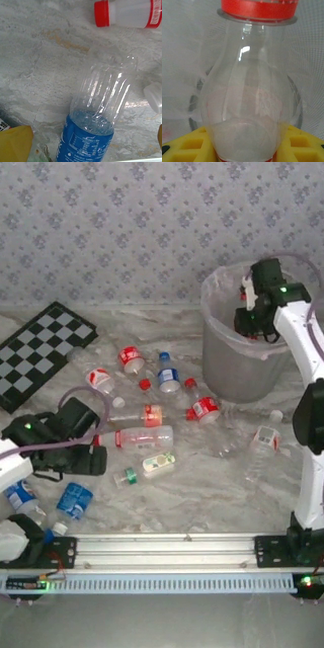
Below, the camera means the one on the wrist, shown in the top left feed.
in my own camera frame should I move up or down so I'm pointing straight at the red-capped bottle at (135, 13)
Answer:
Up.
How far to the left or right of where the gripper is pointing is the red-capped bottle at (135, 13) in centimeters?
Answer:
Right by 5 cm.
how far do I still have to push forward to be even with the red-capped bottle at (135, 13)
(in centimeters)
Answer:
10 cm.
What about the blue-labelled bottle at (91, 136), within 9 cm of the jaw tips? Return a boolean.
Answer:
True
